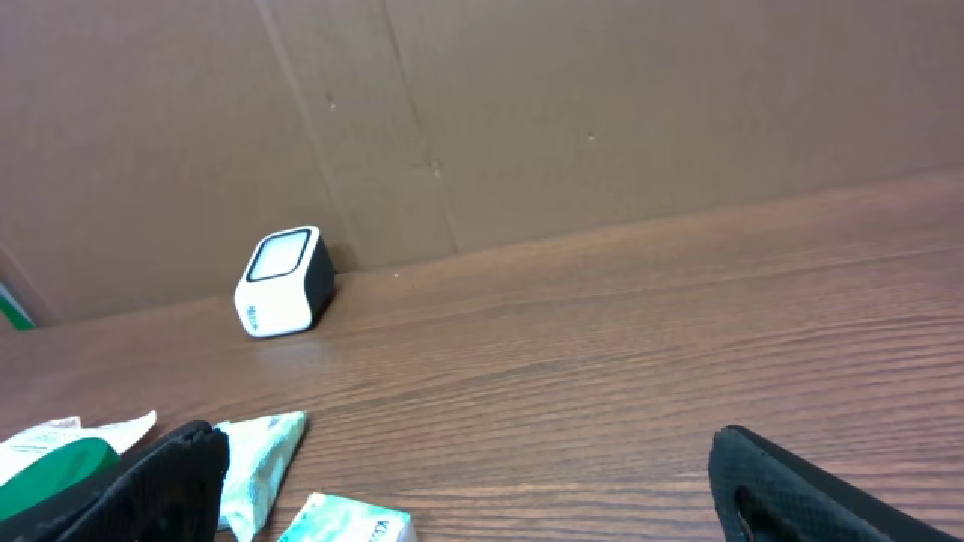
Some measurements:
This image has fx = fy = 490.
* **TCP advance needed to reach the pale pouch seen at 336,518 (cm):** 12.2
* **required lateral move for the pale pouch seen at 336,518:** left
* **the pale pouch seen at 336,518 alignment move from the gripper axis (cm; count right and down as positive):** [-8.2, 17.6]
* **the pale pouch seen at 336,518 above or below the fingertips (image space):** below
